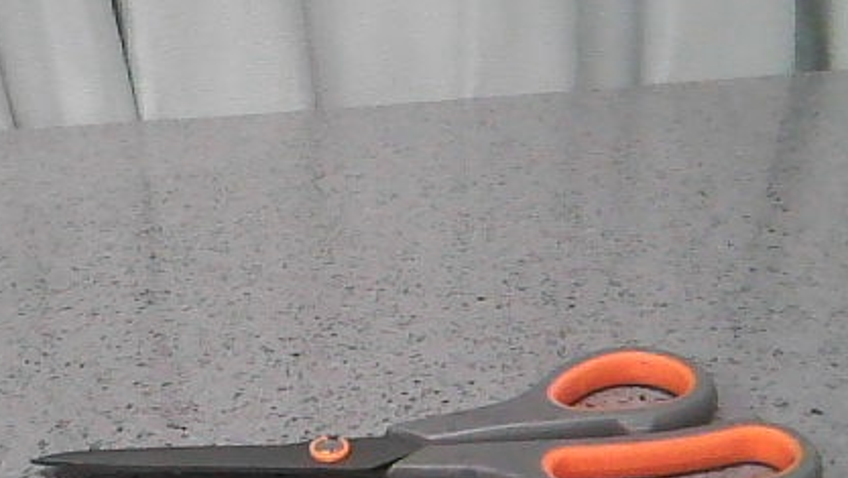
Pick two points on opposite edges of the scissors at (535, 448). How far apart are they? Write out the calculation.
Physical span ~ 17.5 cm
Opposite edges: (137, 448), (814, 448)
Apparent span = 814 - 137 = 677 px
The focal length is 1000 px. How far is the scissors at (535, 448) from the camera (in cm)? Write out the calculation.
Depth = focal length * physical span / apparent span = 1000 * 17.5 / 677 = 25.8 cm
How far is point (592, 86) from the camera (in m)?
0.614
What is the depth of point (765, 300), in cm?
34.5
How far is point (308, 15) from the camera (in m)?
0.594
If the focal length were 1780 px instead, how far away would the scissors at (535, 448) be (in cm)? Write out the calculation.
Depth = focal length * physical span / apparent span = 1780 * 17.5 / 677 = 46.0 cm
